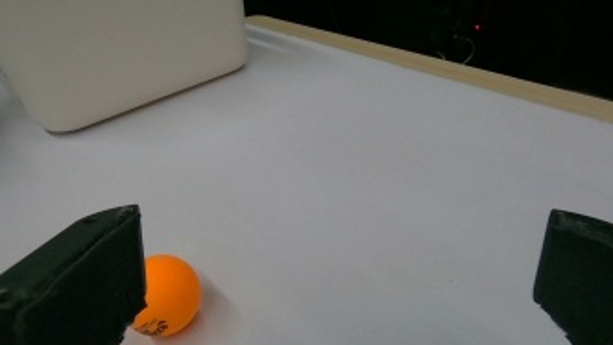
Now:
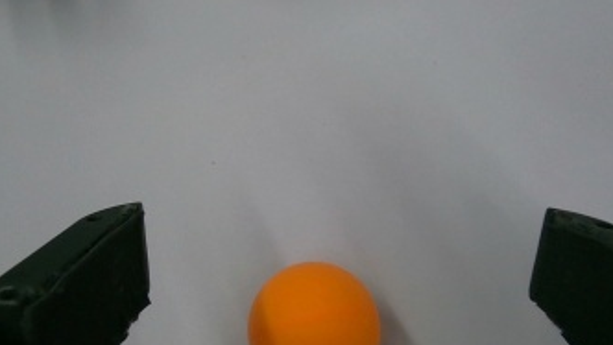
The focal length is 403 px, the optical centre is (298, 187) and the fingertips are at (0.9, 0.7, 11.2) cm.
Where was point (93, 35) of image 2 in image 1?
out of view
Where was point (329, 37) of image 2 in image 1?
[173, 153]
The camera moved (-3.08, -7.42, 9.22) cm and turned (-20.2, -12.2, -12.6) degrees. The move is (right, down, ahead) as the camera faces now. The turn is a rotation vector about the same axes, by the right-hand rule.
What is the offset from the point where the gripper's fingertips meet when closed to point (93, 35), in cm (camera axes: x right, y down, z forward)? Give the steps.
Match in image 1: out of view, so can't triangulate
Estimated depth ≈ 24.7 cm
Right of the camera ≈ -12.7 cm
Down from the camera ≈ -9.4 cm
From the fingertips = (right, down, depth) - fingertips = (-12.7, -9.4, 24.7) - (0.9, 0.7, 11.2) = (-13.6, -10.1, 13.5) cm
Is that point where the fingertips would close? no
